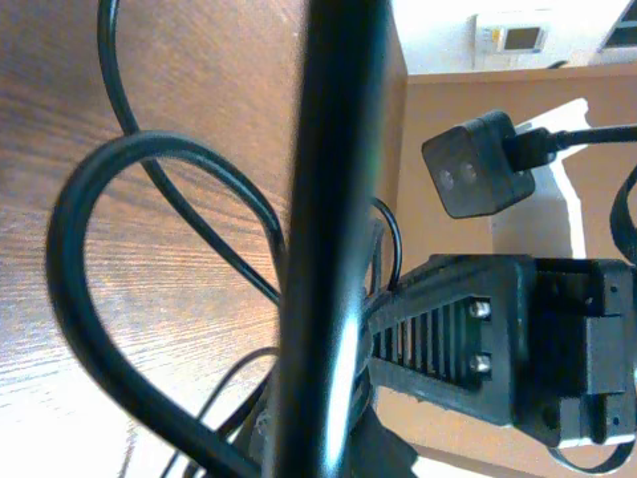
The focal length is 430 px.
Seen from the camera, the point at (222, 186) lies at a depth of 270 millimetres.
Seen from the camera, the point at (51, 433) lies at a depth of 168 millimetres.
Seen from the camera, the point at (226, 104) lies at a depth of 267 millimetres.
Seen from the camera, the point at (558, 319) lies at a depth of 153 millimetres.
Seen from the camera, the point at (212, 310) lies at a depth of 271 millimetres.
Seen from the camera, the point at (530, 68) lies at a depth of 900 millimetres.
